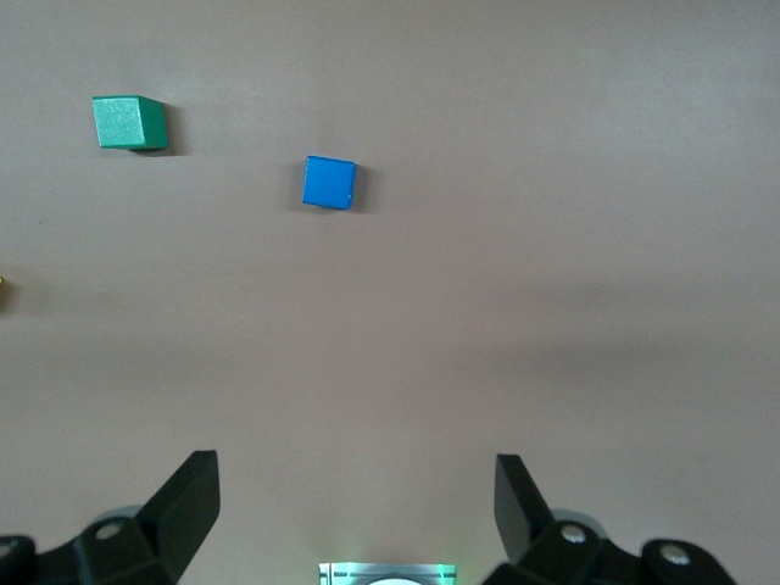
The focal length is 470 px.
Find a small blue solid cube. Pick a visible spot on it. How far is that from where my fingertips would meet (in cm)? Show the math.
Where the fingertips would meet: pixel (362, 466), depth ≈ 16.4 cm
Small blue solid cube: pixel (329, 182), depth ≈ 49.6 cm
Forward = object depth - fingertip depth = 49.6 - 16.4 = 33.2 cm
Right of the fingertips ≈ -5.6 cm
Down from the fingertips ≈ -17.8 cm
Straight-line distance = sqrt(forward^2 + right^2 + down^2) = sqrt(33.2^2 + (-5.6)^2 + (-17.8)^2) = 38.1 cm
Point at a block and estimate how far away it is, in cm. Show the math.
Location: (128, 121)
Edges: (130, 95), (130, 149)
Apparent size = 149 - 95 = 54 px
Actual size ≈ 5.2 cm
Distance = focal length * actual size / apparent size = 470 * 5.2 / 54 = 45.3 cm
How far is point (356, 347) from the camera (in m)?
0.591
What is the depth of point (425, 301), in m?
0.576
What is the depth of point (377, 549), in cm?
66.5
